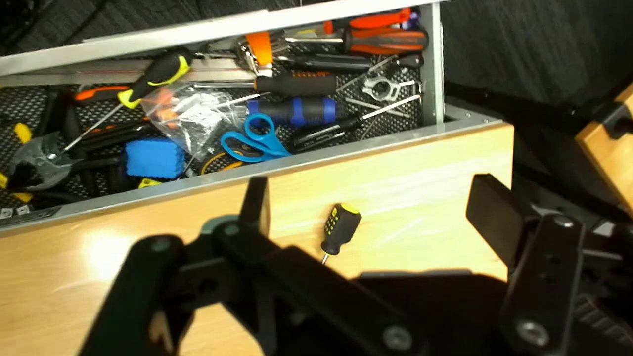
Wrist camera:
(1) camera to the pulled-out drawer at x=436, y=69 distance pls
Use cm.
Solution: 48.2 centimeters
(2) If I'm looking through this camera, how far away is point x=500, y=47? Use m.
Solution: 1.341 meters
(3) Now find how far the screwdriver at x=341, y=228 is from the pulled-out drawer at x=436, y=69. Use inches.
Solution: 9.9 inches
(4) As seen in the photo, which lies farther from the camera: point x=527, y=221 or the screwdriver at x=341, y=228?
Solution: The screwdriver at x=341, y=228
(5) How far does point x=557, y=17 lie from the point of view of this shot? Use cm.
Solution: 134.3 centimeters
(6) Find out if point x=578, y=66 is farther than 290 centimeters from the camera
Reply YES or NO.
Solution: NO
